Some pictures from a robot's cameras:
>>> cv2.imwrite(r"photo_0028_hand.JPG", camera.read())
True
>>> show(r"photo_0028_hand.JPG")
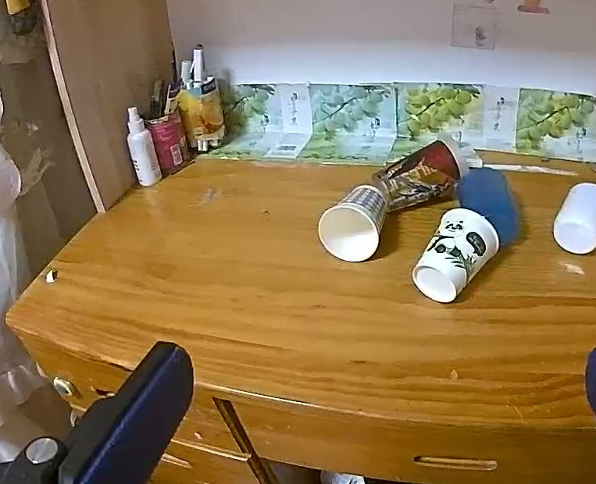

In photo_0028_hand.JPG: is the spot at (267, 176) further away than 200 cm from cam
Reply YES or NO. NO
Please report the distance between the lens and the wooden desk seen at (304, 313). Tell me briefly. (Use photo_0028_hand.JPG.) Depth: 50.8 cm.
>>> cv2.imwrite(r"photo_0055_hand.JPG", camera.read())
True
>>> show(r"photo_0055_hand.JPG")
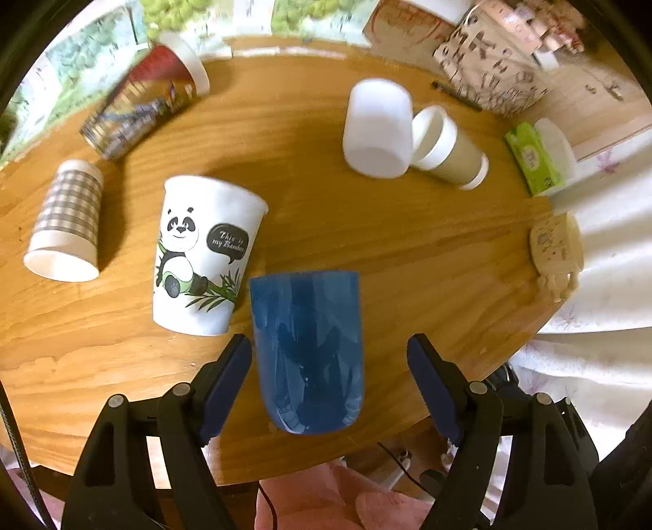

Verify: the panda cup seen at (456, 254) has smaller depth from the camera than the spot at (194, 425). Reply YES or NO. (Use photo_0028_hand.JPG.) YES
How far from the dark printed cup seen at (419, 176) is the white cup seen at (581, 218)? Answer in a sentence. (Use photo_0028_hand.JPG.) My estimate is 21.2 cm.
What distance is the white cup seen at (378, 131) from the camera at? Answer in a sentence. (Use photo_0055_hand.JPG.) I'd estimate 17.9 cm.
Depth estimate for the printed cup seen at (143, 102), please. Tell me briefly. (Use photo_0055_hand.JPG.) Maybe 12.1 cm.
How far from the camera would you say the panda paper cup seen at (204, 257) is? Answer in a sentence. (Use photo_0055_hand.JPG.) It's roughly 12.0 cm from the lens.
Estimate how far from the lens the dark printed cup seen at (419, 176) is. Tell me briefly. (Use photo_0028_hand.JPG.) Looks like 59.4 cm.
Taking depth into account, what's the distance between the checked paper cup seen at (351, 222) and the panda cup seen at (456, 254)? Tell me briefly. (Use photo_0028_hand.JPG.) Around 12.9 cm, point to point.
